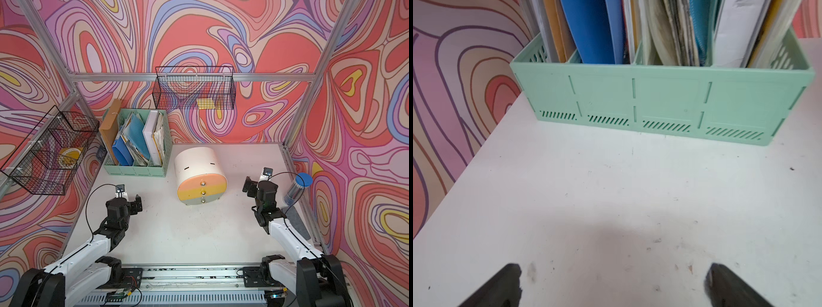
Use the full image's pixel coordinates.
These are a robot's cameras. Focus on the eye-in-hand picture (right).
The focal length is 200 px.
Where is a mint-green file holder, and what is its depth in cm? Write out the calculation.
Position in the image: (661, 95)
Opposite edges: (523, 93), (807, 86)
Size in the image = √((807 - 523)² + (93 - 86)²) = 284 px
Actual size ≈ 32.0 cm
Depth = focal length × actual size / size in the image = 200 × 32.0 / 284 = 22.5 cm
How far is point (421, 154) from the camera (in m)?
0.262
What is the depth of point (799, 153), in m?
0.231
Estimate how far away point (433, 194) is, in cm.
27.8
